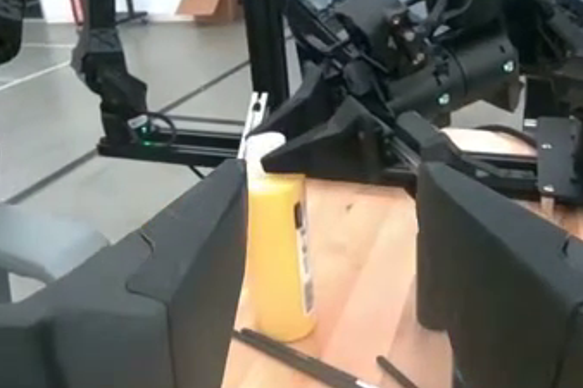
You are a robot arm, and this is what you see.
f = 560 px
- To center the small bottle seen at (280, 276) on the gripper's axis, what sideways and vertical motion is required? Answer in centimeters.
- 1.7cm to the left; 20.2cm down
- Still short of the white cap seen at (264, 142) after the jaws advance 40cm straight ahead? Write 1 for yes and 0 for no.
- 0
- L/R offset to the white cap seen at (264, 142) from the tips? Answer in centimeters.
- 2.8cm to the left
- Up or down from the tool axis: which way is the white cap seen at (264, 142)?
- down
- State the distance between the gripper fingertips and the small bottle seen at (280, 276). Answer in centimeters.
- roughly 32.5cm
